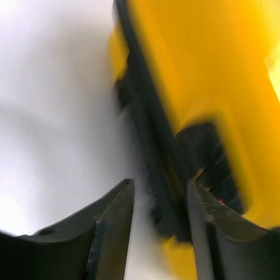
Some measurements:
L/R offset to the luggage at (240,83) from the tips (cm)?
5.6 cm right
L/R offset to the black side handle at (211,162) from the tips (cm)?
3.8 cm right
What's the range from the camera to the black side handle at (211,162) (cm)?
about 20.2 cm
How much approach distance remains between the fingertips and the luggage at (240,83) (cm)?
about 7.2 cm
